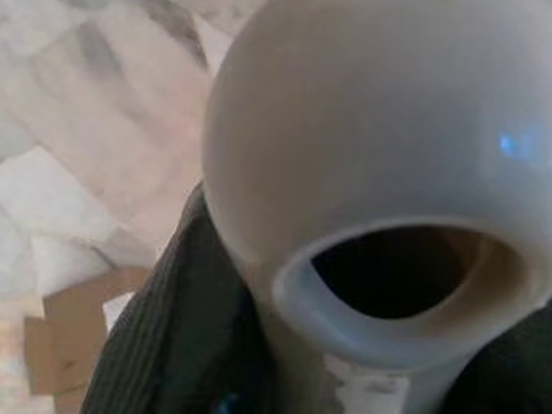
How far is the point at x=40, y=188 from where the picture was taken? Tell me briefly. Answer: 97.2 centimeters or so.
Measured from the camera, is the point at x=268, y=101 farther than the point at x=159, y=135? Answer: no
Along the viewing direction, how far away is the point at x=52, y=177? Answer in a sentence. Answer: That's 98.7 centimeters.
